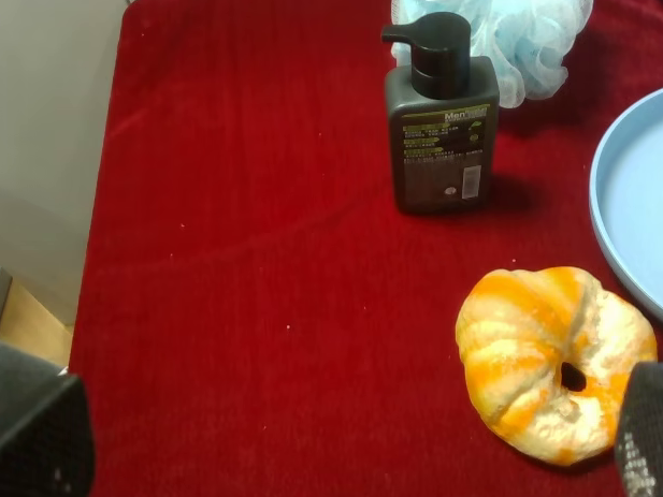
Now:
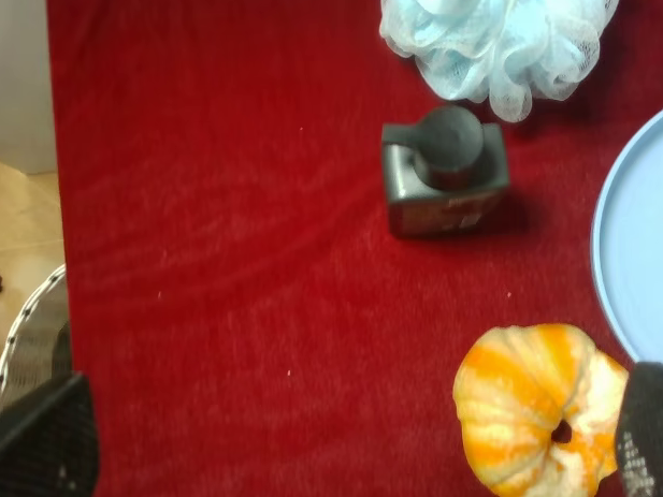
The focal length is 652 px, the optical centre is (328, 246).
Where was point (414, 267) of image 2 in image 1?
[419, 239]
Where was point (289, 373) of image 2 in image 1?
[289, 328]
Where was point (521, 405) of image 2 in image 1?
[523, 313]
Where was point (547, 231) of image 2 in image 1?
[549, 210]
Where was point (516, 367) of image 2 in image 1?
[517, 285]
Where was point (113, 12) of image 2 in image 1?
[171, 64]
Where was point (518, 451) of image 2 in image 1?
[522, 365]
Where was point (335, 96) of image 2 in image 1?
[352, 114]
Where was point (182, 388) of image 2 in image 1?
[179, 341]
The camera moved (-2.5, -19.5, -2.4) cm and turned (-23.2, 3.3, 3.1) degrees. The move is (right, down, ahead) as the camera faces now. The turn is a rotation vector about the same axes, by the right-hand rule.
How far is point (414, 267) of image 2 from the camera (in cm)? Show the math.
Same point in image 1: (419, 239)
Lens distortion: small
With the camera's turn undone = (419, 239) rotated by (23.2, -3.3, -3.1) degrees = (379, -45)
Parallax in y = -45 - 267 = -312 px
Pixels from centre = -45 - 246 = -291 px
Depth = (focal length * move down - pixels from centre * move ahead) / parallax = (652 * (-19.5) - (-291) * (-2.4)) / (-312) = (-12714 - 698.4) / (-312) = -13412.4 / (-312) = 43.0 cm
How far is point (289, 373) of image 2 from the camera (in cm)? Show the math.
Same point in image 1: (289, 328)
Lens distortion: small
With the camera's turn undone = (289, 328) rotated by (23.2, -3.3, -3.1) degrees = (246, 62)
Parallax in y = 62 - 373 = -311 px
Pixels from centre = 62 - 246 = -184 px
Depth = (focal length * move down - pixels from centre * move ahead) / parallax = (652 * (-19.5) - (-184) * (-2.4)) / (-311) = (-12714 - 441.6) / (-311) = -13155.6 / (-311) = 42.3 cm
